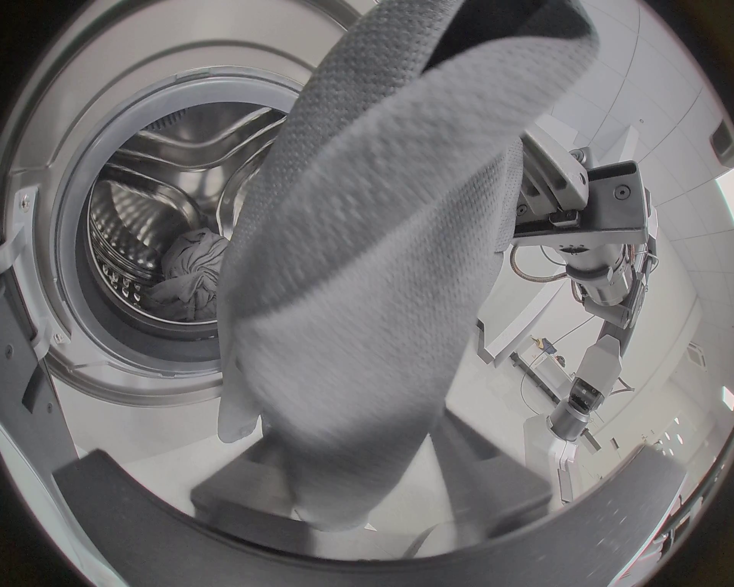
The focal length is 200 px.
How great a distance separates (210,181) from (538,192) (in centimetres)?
46.0

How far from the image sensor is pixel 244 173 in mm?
319

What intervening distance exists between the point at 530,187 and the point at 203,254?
46.8cm

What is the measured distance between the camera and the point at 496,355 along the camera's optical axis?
1.535m

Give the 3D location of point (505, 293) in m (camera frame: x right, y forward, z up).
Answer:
(1.684, 2.106, -0.006)

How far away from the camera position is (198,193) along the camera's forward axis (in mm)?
278

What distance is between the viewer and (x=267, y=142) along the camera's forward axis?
313 mm

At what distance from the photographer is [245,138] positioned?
0.908ft

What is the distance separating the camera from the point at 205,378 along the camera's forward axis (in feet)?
0.689

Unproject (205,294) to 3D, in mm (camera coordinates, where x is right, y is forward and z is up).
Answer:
(-276, 284, -3)

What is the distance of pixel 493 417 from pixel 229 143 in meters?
1.701

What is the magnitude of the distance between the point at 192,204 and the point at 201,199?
20mm

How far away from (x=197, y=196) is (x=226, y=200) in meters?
0.061

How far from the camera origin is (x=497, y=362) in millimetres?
1576

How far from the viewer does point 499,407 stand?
1140mm

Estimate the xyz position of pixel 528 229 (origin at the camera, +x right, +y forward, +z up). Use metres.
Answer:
(0.121, 0.119, 0.048)

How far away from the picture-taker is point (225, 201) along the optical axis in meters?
0.325
